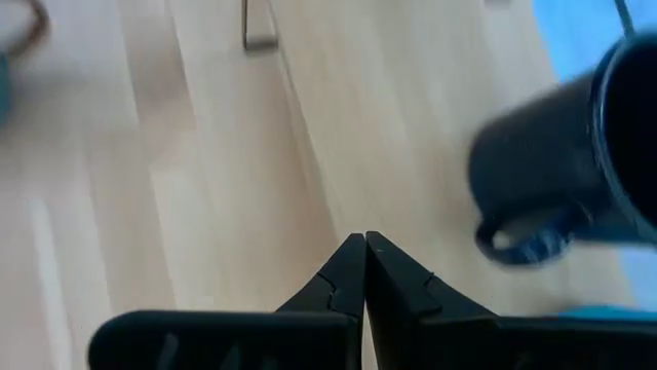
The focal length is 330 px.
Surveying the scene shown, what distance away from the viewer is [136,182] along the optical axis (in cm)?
30.2

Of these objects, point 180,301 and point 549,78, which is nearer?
point 549,78

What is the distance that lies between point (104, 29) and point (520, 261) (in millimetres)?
395

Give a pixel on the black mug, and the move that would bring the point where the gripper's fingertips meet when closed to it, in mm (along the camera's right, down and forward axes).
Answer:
(570, 175), offset (96, -25, 36)

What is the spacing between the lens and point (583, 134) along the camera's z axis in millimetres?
137

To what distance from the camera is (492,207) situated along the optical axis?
0.204 metres

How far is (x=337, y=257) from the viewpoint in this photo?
83mm

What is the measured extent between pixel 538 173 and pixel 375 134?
0.090 metres

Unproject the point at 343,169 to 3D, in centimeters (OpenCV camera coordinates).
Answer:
(0.7, -1.1, 19.7)

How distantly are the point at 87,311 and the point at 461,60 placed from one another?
1.170 feet

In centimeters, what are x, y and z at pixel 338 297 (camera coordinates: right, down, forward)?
(0.1, 2.1, 6.3)

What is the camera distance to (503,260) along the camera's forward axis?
0.536 feet

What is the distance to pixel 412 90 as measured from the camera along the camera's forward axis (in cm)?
21.7

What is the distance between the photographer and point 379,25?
219 millimetres

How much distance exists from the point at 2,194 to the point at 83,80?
118 mm

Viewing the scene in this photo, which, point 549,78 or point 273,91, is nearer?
point 549,78

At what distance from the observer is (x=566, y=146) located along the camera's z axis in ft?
0.480

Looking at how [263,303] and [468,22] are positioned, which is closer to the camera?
[468,22]
